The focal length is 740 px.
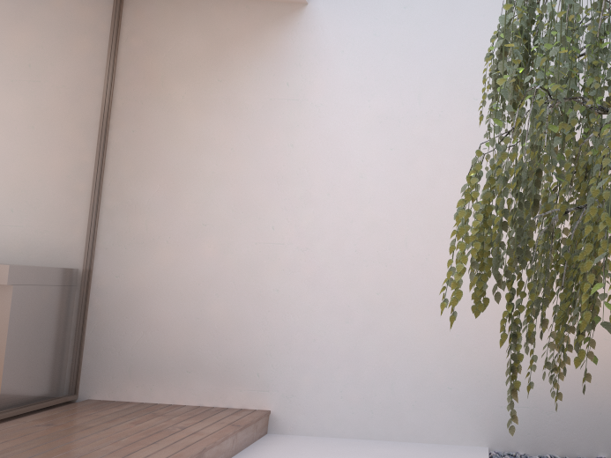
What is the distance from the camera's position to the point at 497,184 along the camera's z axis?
162 centimetres

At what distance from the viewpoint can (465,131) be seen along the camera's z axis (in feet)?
14.6

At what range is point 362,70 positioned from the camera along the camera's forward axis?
4616mm

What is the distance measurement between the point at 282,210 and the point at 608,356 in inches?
85.3

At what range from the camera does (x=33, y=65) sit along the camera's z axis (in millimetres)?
4210

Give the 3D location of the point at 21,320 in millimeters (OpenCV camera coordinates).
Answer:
(-1382, 471, 4278)

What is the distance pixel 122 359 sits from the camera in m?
4.80

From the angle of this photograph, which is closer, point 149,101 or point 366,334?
point 366,334

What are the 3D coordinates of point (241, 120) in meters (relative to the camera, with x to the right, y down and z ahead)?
(-0.38, -0.65, 4.76)

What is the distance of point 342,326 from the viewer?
451 cm

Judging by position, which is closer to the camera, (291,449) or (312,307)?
(291,449)

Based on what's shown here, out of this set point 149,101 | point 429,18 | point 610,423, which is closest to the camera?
point 610,423

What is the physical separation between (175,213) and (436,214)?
156cm

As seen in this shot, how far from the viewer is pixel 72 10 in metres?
4.50

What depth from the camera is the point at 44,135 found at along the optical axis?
4.35 meters

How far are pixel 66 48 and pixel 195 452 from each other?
2.33 metres

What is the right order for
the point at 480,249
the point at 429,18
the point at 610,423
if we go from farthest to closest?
the point at 429,18 > the point at 610,423 > the point at 480,249

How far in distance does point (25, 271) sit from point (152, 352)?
2.86 ft

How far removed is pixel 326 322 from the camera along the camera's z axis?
4.53 m

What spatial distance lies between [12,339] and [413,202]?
2.18 meters

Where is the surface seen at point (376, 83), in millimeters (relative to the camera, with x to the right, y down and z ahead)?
(416, -888, 4587)

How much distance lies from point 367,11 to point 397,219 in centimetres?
130

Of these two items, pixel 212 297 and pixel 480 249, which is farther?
pixel 212 297
